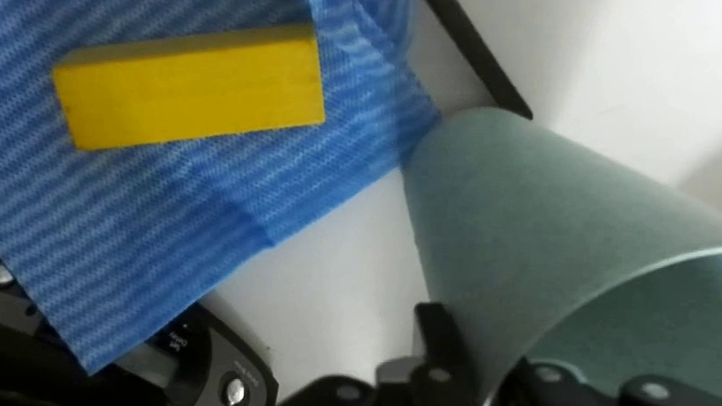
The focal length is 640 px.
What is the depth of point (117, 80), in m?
0.199
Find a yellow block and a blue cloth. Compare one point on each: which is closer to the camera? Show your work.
Yellow block: at (193, 87), depth: about 20.2 cm
Blue cloth: at (120, 228), depth: about 24.4 cm
Comparison: 20.2 < 24.4
Closer to the camera: yellow block
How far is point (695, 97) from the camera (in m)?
0.249
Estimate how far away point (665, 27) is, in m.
0.235
